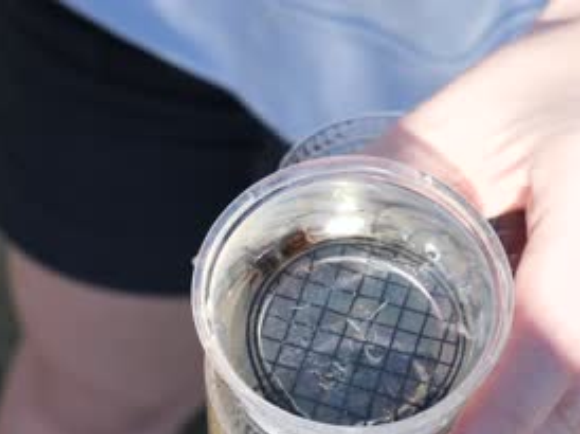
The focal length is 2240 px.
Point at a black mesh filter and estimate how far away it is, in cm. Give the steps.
Position in the image: (356, 333)
Endpoints: (248, 335), (464, 331)
Size in the image = √((464 − 248)² + (335 − 331)²) = 216 px
Physical size ≈ 5.3 cm
Depth = focal length × physical size ÷ size in the image = 2240 × 5.3 ÷ 216 = 55.0 cm
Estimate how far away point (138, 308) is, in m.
0.77
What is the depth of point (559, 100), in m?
0.56
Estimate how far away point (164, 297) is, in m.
0.76
